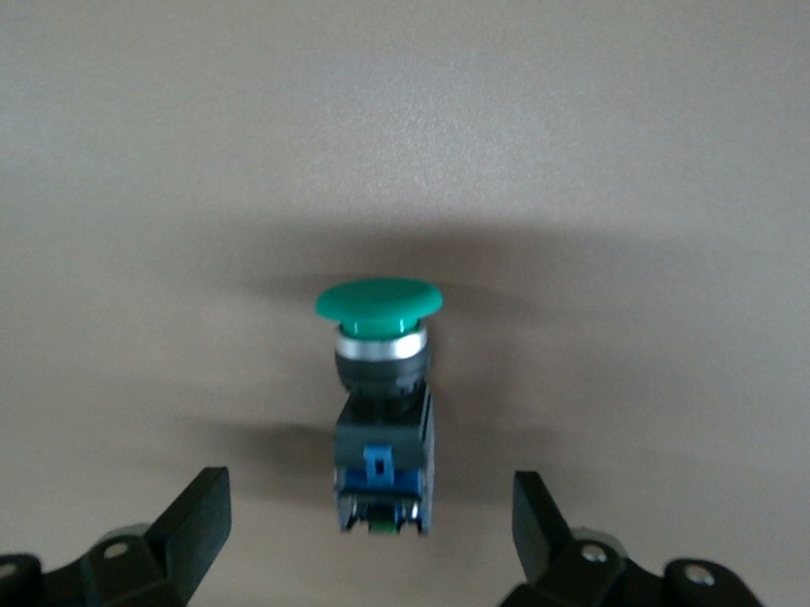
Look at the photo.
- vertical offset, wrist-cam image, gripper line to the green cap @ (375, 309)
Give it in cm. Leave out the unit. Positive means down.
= -6.1
